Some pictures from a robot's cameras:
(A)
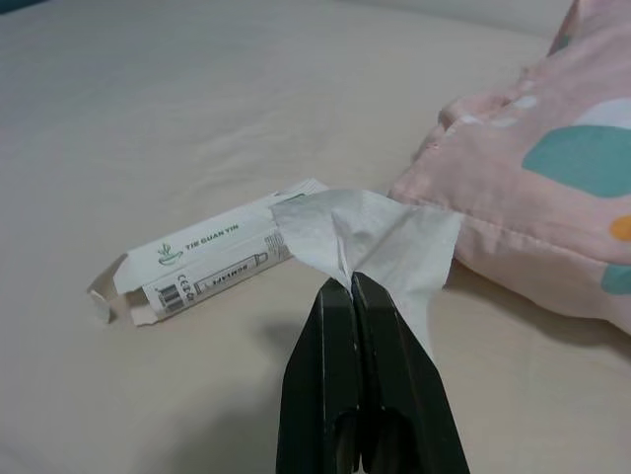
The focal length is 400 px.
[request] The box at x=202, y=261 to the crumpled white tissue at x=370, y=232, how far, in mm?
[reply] 136 millimeters.
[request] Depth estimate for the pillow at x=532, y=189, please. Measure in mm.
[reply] 200 millimeters.
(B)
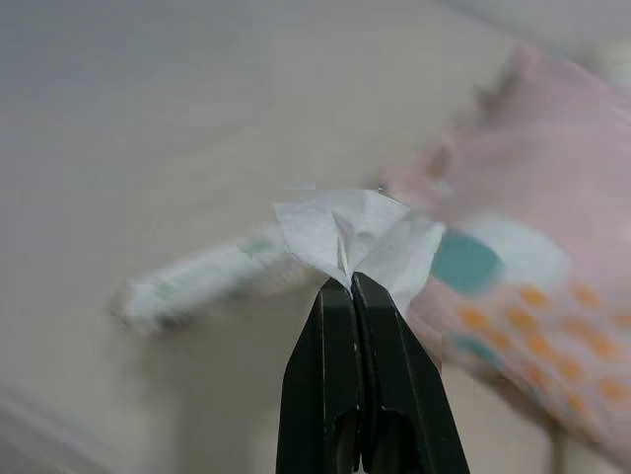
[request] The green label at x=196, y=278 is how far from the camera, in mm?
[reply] 310 millimeters.
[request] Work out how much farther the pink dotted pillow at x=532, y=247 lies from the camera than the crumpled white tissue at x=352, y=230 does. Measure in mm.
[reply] 136 millimeters.
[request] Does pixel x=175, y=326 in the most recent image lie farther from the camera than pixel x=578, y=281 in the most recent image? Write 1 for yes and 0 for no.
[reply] 1
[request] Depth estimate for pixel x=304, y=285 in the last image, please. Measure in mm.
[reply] 351 millimeters.
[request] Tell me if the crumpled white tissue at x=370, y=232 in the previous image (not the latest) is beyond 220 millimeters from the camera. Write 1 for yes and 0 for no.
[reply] 0
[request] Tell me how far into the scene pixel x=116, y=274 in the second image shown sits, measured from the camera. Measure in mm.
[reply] 343 millimeters.
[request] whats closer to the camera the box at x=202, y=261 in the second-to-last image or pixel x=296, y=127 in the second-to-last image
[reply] The box at x=202, y=261 in the second-to-last image.
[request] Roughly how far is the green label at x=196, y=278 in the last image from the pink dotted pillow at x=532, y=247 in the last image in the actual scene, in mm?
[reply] 243 millimeters.
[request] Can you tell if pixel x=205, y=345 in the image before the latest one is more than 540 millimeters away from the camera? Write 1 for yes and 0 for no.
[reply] 0
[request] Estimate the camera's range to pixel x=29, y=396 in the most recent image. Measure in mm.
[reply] 290 millimeters.
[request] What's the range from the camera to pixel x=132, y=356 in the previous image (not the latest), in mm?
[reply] 221 millimeters.
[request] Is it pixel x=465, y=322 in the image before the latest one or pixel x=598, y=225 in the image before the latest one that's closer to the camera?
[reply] Pixel x=598, y=225 in the image before the latest one.
